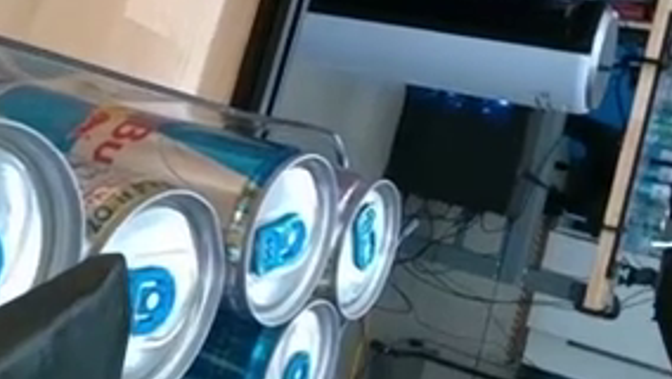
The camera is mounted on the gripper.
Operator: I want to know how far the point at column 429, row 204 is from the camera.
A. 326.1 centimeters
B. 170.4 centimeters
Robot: A
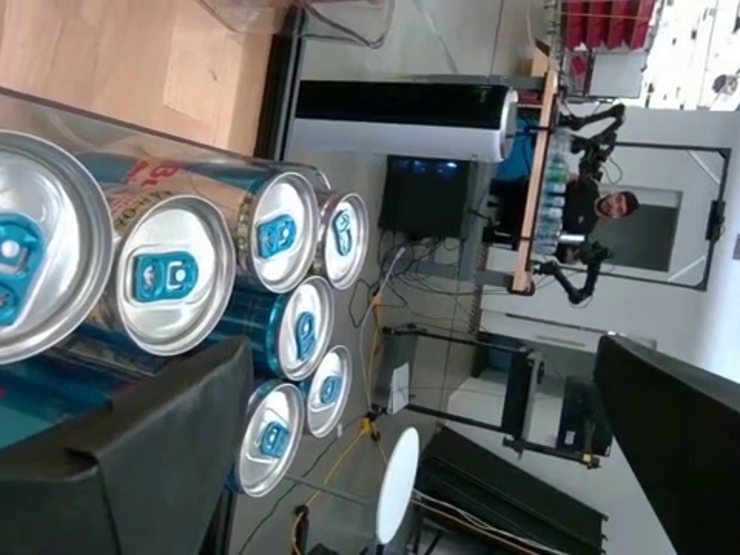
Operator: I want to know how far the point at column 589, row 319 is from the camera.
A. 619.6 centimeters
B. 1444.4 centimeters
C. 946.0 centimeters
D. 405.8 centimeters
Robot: D
